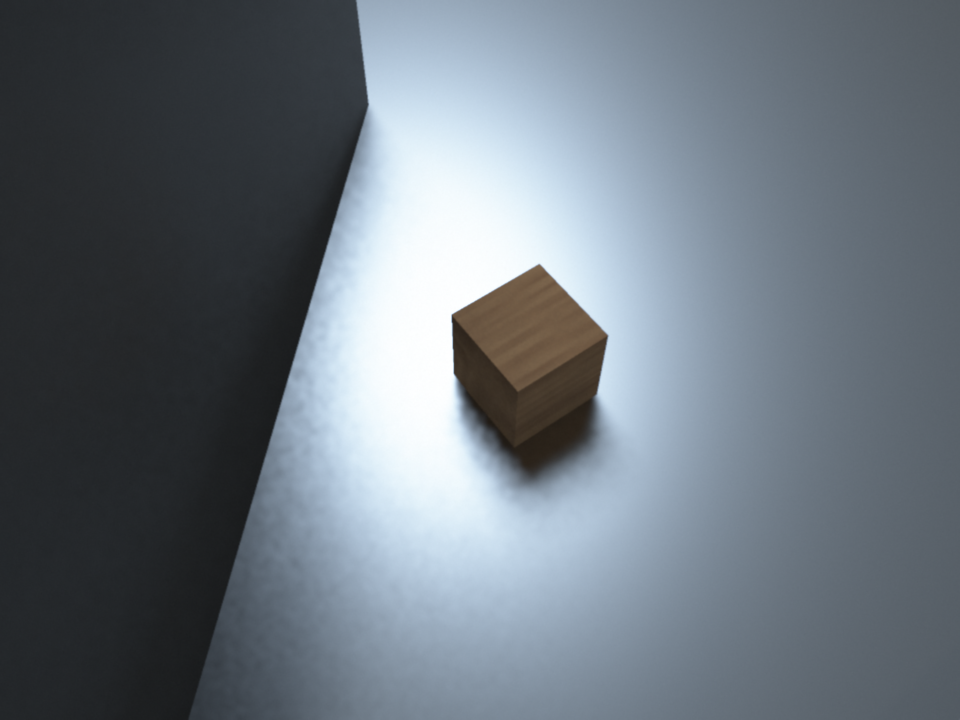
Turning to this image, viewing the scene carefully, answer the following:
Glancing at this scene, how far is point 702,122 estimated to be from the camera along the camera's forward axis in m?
0.33

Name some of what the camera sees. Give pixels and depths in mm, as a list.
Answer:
- block [527,353]: 242 mm

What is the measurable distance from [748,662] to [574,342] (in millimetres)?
84

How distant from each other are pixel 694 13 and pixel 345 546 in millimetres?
229

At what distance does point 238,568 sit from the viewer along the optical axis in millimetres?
241

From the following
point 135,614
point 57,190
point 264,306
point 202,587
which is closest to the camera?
point 57,190

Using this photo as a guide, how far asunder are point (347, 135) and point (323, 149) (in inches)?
1.11

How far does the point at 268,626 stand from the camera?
233 mm

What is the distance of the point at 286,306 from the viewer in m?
0.26

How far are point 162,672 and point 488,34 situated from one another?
0.783ft

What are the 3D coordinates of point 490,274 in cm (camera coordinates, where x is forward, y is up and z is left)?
(29.0, 2.5, -0.3)

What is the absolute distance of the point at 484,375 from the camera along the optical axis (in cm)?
25.0

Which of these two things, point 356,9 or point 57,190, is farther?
point 356,9

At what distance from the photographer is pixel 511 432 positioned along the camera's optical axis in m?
0.26

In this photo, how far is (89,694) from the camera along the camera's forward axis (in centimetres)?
16.9

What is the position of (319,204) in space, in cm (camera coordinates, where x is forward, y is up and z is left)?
(28.1, 4.4, 4.5)

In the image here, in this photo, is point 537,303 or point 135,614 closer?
point 135,614

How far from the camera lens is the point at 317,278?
28.9 cm
